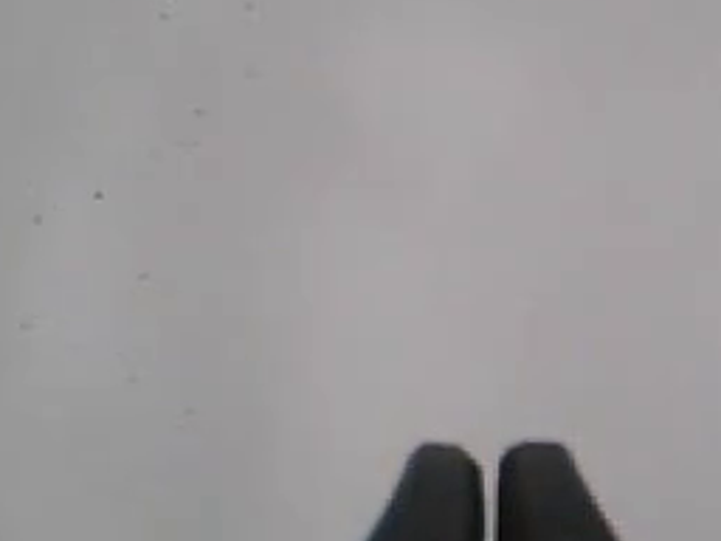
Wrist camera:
Operator: What is the true 3D distance from the spot at x=302, y=105 to the spot at x=339, y=297? (Unit: cm) Digits only.
Robot: 8.1
Operator: ok so the spot at x=161, y=457 and the spot at x=713, y=435, which one is further away from the camera in this shot
Robot: spot at x=161, y=457
Operator: Is it more than 40 centimetres from the camera to the spot at x=339, y=297? Yes or no?
Robot: Yes
Operator: How long would a straight line from the spot at x=713, y=435 to the spot at x=122, y=77 be? (Unit: cm) Digits only.
Robot: 29.0
